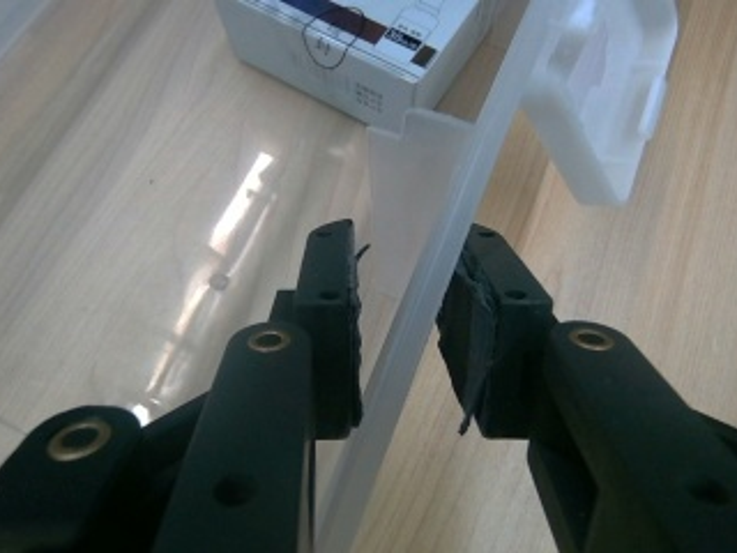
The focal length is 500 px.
- nearer item, the surface at (643, 35) vs the surface at (496, 178): The surface at (643, 35).
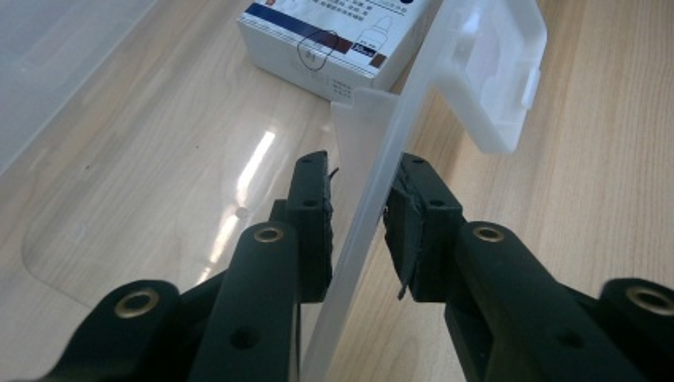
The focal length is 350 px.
- nearer item, the surface at (549, 265) vs the surface at (216, 357): The surface at (216, 357).
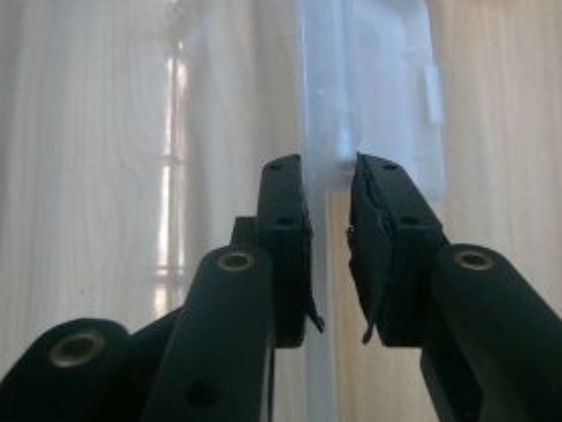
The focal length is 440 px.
- nearer item, the surface at (244, 163) vs the surface at (485, 303): The surface at (485, 303).
